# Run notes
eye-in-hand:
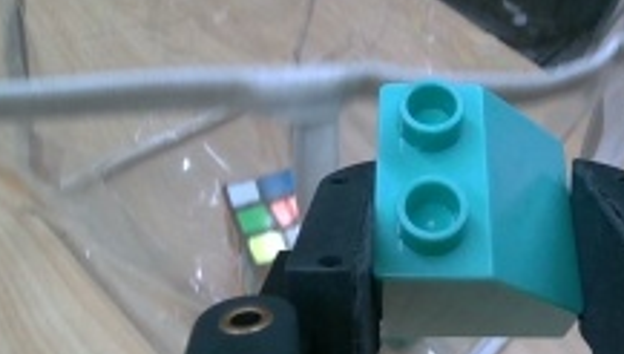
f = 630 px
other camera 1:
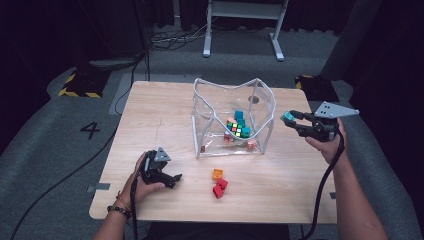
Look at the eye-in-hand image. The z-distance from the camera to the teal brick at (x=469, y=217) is 8.3 cm.
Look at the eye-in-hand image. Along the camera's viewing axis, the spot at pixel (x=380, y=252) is 8.5 cm out.
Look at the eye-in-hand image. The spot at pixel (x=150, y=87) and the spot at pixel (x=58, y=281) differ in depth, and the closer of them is the spot at pixel (x=150, y=87).
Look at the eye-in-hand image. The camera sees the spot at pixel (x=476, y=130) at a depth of 8.8 cm.
